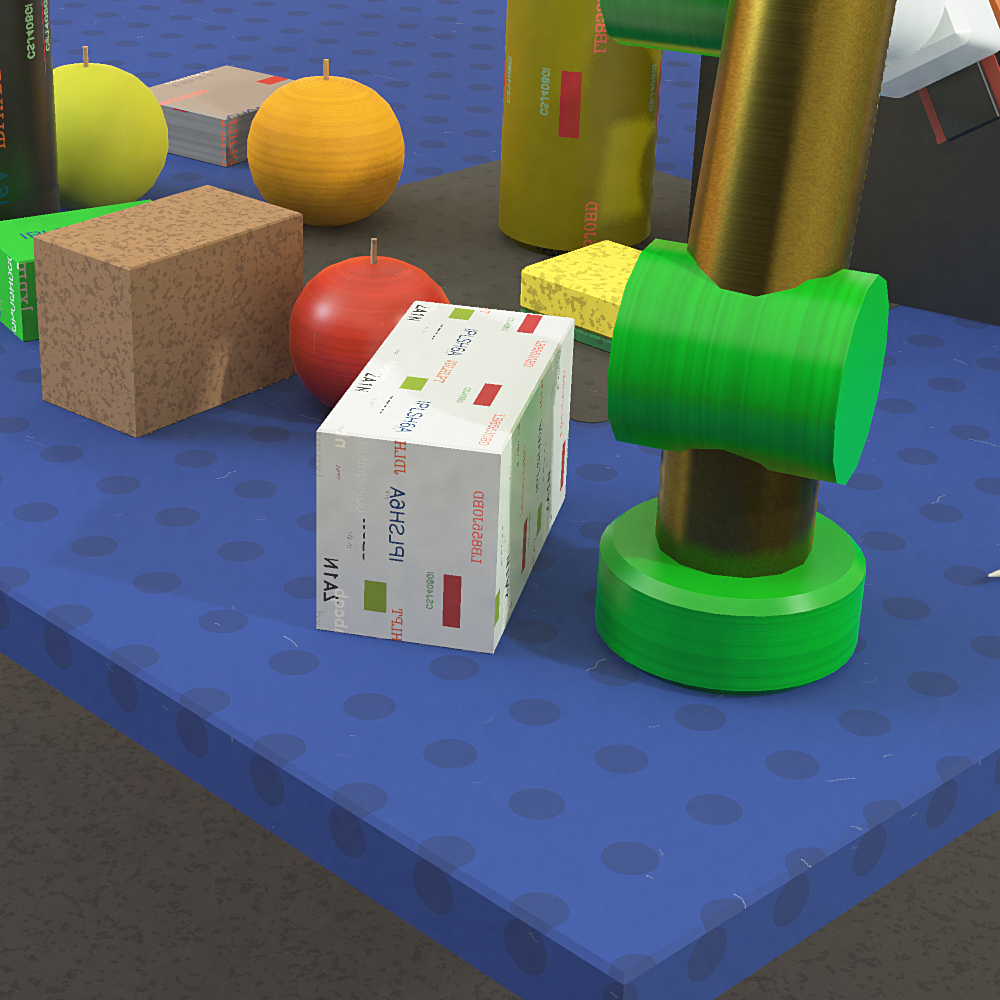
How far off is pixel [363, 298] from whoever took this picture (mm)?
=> 852 mm
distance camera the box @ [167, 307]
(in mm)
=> 851 mm
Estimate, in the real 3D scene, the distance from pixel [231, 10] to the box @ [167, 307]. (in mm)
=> 727 mm
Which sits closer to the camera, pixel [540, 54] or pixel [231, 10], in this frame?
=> pixel [540, 54]
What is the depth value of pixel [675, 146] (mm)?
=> 1259 mm
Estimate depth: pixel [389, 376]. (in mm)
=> 735 mm
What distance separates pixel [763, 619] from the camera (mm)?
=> 681 mm
